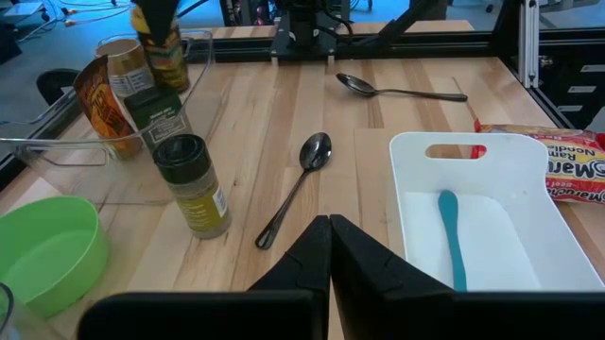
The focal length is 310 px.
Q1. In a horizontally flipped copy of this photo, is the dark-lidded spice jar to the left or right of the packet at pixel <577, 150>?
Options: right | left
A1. right

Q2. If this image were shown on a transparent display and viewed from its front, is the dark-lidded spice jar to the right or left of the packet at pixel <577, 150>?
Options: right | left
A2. left

